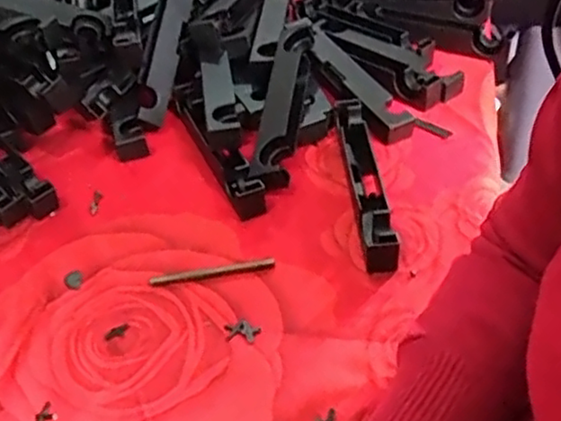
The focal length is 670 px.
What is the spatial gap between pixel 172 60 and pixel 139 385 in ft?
1.205

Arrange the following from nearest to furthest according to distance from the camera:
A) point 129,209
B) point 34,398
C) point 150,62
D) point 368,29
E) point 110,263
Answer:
point 34,398 → point 110,263 → point 129,209 → point 150,62 → point 368,29

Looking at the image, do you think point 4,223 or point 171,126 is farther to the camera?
point 171,126

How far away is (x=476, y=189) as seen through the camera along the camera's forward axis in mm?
572

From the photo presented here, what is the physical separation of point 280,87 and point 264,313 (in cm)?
24.2

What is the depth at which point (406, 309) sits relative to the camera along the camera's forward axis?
1.587ft

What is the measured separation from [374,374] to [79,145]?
16.33 inches

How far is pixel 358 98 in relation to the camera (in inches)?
25.45

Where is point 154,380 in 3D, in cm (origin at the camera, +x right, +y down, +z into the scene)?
(-8.3, 11.2, 44.3)

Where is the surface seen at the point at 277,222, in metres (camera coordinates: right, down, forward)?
(-0.003, 0.010, 0.563)

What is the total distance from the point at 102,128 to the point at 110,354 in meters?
0.291

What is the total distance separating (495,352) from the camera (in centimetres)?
35.8

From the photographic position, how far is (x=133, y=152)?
0.647 m

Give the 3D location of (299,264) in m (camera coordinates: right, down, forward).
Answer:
(0.015, 0.042, 0.526)

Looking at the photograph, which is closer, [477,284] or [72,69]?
[477,284]

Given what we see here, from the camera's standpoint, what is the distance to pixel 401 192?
57.6 centimetres

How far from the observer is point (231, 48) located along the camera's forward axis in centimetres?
70.2

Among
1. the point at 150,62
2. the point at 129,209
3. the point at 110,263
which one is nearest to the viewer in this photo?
the point at 110,263

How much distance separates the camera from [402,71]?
680mm

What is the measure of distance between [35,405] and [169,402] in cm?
8.7

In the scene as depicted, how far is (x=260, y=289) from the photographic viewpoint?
50.5 cm

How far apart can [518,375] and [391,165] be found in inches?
10.98

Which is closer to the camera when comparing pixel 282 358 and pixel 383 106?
pixel 282 358
